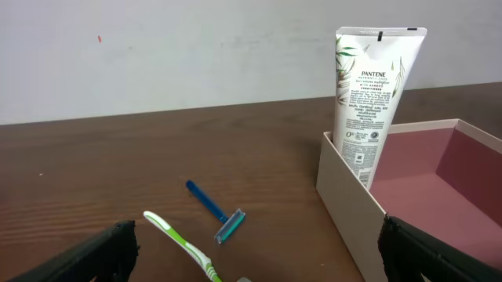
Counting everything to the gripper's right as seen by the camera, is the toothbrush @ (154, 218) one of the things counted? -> no
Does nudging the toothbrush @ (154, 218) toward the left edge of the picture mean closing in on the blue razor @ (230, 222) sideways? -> no
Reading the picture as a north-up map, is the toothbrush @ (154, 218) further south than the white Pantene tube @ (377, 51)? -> yes
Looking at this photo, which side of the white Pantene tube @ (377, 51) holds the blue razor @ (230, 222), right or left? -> left
